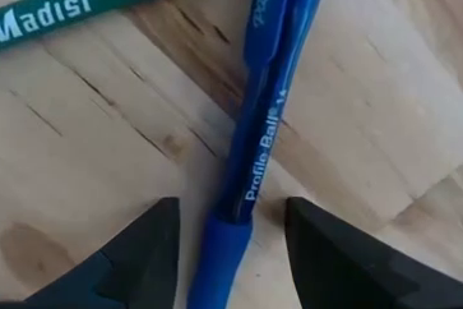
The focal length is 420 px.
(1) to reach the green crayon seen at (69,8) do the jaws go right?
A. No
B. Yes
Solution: A.
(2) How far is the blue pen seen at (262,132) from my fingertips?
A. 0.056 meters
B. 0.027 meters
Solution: B.
